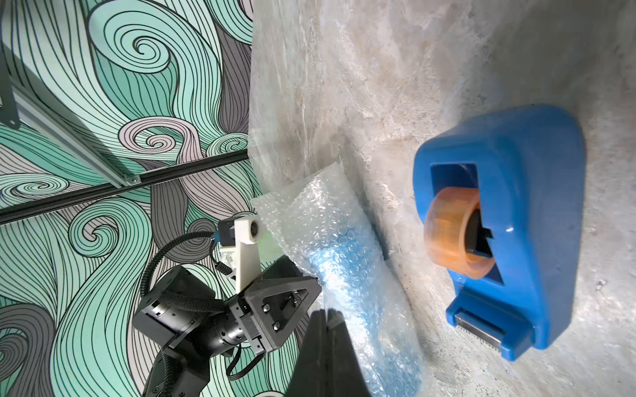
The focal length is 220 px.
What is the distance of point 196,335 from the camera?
28.3 cm

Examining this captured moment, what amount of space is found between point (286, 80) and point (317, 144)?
0.368 feet

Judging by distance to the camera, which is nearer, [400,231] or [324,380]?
[324,380]

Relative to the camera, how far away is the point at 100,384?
55.9 centimetres

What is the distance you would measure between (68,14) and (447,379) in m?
0.65

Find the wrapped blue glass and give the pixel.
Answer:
[347,275]

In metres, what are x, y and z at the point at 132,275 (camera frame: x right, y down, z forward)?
(-0.552, 0.212, 0.641)

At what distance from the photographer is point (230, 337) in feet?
0.90

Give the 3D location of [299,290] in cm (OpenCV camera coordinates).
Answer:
(-2.6, 9.6, 24.3)

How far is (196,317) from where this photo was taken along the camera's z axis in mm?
266

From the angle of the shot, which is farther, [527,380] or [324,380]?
[527,380]

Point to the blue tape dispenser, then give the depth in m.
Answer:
[510, 223], 0.090 m

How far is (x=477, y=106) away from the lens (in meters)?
0.13

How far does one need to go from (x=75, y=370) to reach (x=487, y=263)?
2.953 ft

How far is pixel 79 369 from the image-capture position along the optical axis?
1.813ft

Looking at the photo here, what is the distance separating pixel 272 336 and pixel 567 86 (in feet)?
0.92

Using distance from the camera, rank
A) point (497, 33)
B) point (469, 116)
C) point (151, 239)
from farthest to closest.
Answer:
point (151, 239)
point (469, 116)
point (497, 33)

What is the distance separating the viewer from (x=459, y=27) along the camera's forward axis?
0.13 meters

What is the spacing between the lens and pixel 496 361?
0.17m
